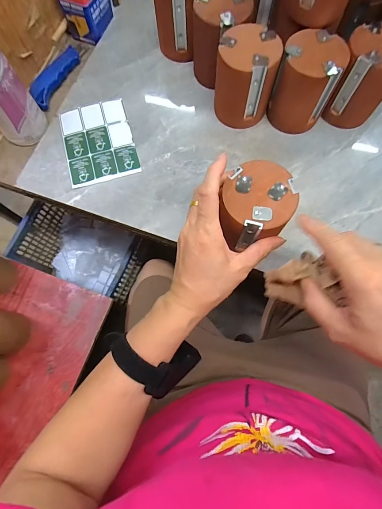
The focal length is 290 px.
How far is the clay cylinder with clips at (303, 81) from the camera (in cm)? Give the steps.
Edges: (326, 31), (277, 130)
Physical size ≈ 15.1 cm
Size in the image = sqrt((326 - 277)^2 + (130 - 31)^2) = 110 px
Distance = focal length * physical size / size in the image = 290 * 15.1 / 110 = 39.8 cm
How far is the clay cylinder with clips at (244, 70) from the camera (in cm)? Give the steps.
Edges: (257, 23), (229, 127)
Physical size ≈ 14.8 cm
Size in the image = sqrt((257 - 229)^2 + (127 - 23)^2) = 108 px
Distance = focal length * physical size / size in the image = 290 * 14.8 / 108 = 39.7 cm
